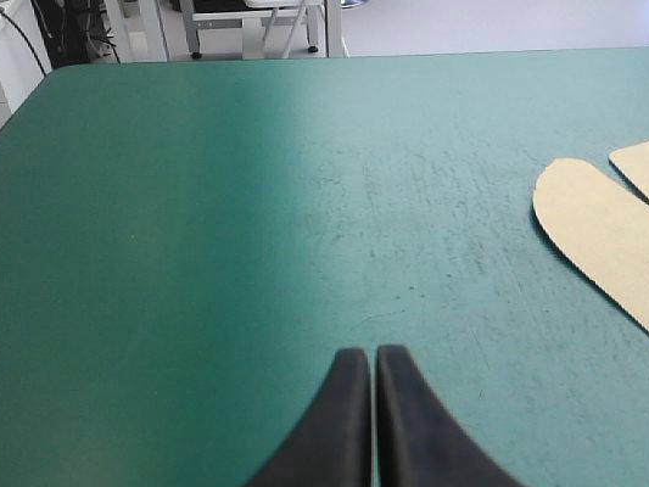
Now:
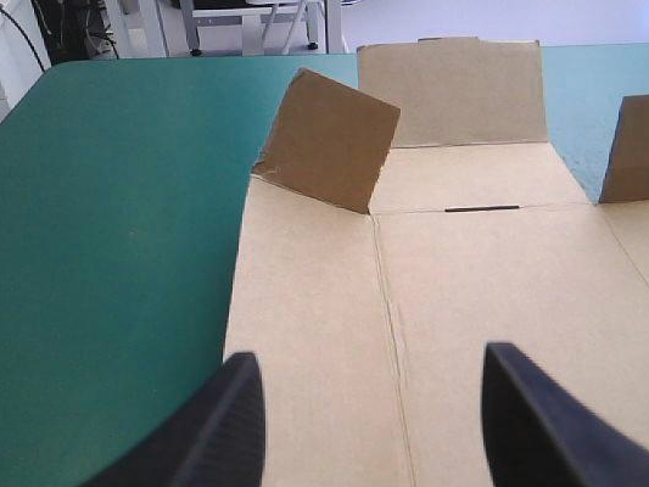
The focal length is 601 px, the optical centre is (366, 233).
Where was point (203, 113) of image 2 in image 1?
[205, 117]
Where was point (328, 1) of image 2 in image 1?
[328, 4]
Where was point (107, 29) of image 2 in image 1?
[108, 33]
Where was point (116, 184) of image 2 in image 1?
[118, 187]
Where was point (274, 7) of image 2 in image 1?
[274, 11]
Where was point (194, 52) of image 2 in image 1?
[194, 56]
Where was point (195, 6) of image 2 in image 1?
[195, 9]
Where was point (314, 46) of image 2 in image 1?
[314, 50]
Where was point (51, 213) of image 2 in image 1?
[54, 216]
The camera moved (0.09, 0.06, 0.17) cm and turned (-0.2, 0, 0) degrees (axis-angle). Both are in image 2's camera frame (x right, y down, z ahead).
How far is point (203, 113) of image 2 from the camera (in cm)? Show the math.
Match in image 1: (205, 117)
Lens distortion: small
Corrected for the turn = (205, 117) rotated by (0.2, 0, 0) degrees = (205, 115)
Disparity in x = 205 - 203 = 2 px, too small to triangulate
Estimated depth ≈ 60.6 cm
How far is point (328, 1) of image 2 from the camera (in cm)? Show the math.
Match in image 1: (328, 4)
Lens distortion: small
Corrected for the turn = (328, 4) rotated by (0.2, 0, 0) degrees = (328, 2)
Disparity in y = 2 - 1 = 1 px, too small to triangulate
Estimated depth ≈ 181.1 cm
